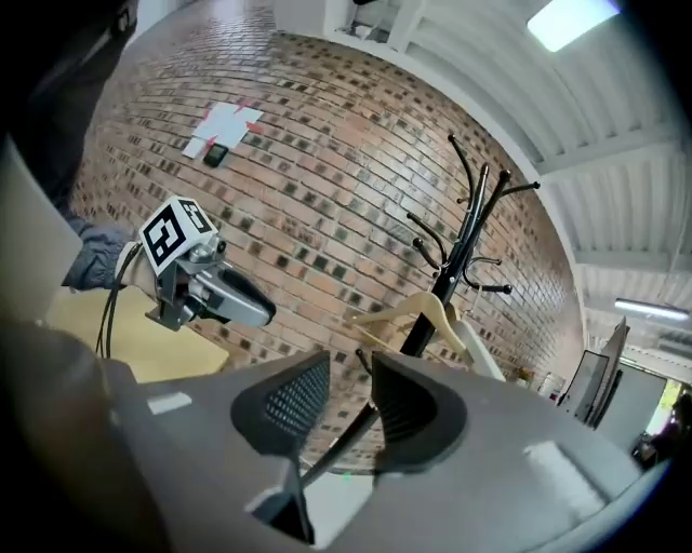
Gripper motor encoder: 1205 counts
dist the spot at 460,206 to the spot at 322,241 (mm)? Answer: 633 mm
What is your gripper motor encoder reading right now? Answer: 1205 counts
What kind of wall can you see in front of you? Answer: It is a brick wall with reddish-brown and darker bricks.
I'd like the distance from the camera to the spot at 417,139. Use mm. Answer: 581 mm
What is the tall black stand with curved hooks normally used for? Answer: Hanging coats and hats
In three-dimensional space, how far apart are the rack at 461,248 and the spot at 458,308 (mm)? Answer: 464 mm
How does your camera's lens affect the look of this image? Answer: The wide-angle lens bends straight lines and leaves the corners dark.
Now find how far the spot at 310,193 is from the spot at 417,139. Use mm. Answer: 544 mm
